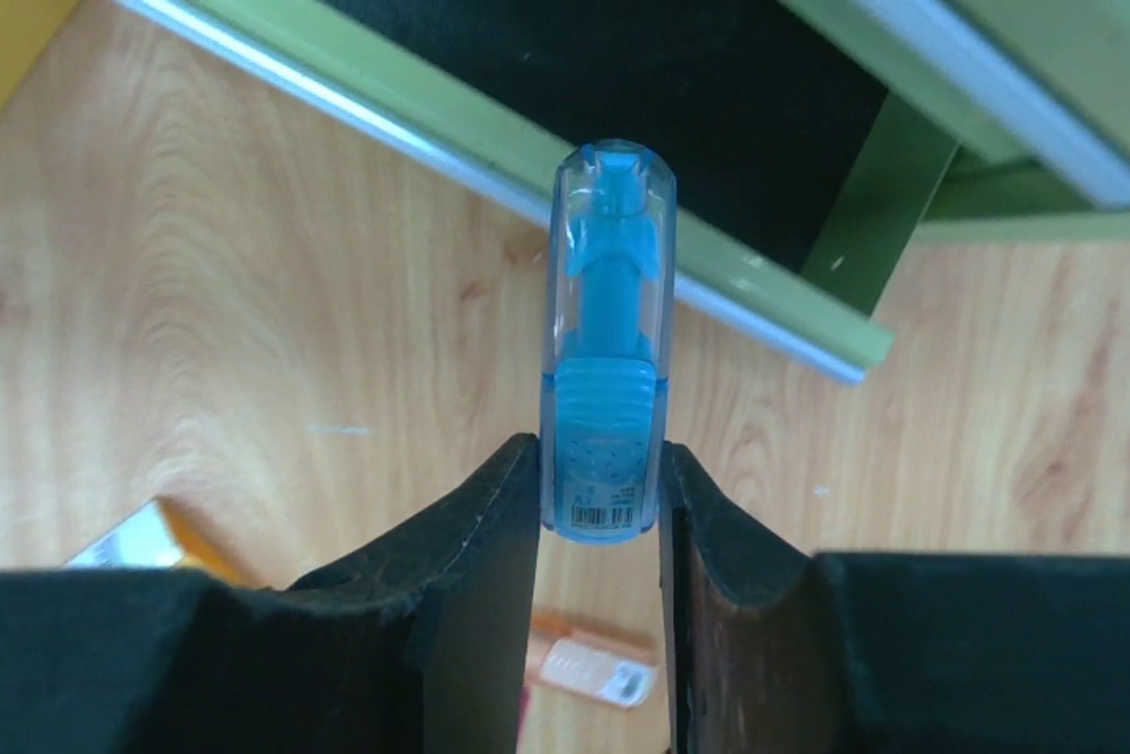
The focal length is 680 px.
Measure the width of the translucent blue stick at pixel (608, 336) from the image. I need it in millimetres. Around 23 millimetres
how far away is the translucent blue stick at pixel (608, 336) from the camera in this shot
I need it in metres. Around 0.121 metres
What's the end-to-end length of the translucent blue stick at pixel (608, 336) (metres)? Around 0.077 metres
